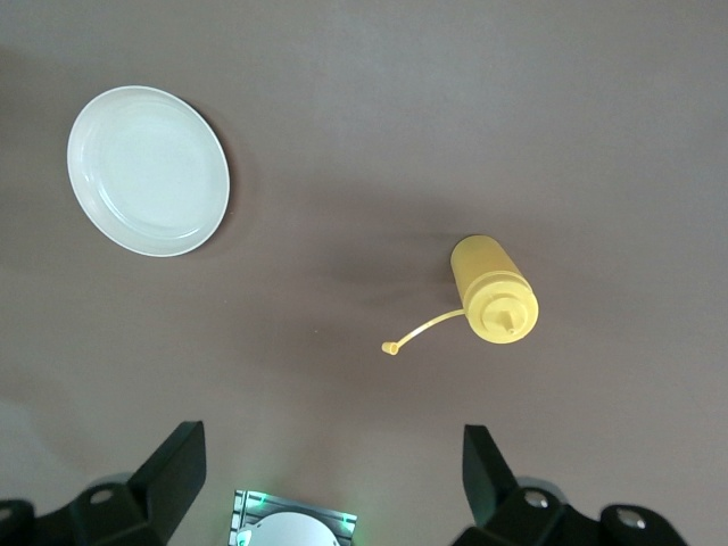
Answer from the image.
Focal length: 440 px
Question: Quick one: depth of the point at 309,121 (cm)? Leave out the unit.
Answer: 50.7

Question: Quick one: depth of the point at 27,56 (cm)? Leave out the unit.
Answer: 51.3

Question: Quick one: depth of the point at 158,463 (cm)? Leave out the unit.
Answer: 12.1

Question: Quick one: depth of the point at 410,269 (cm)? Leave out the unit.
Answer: 55.5

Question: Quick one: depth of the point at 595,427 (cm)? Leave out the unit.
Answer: 60.6

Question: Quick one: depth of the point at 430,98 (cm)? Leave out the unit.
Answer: 48.8

